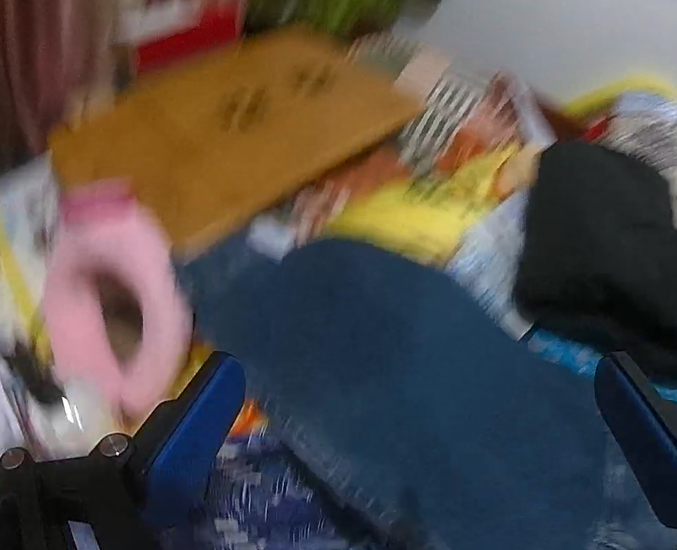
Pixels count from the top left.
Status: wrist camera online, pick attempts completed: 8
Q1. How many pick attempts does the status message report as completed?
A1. 8 pick attempts

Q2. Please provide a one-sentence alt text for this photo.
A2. A blurry view past two blue-padded gripper fingers shows a cluttered pile of fabrics, packages and a flat brown object.

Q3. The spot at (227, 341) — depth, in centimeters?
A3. Estimated at 28.2 cm.

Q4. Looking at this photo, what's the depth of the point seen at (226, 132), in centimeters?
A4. Its depth is about 48.6 cm.

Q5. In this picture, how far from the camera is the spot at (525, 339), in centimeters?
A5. Estimated at 33.2 cm.

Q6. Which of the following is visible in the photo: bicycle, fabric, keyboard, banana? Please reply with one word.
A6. Fabric

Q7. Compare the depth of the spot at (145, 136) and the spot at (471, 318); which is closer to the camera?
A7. The spot at (471, 318) sits closer.

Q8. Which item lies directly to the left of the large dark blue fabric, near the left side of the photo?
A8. A pink ring-shaped object lies to the left of the dark blue fabric.

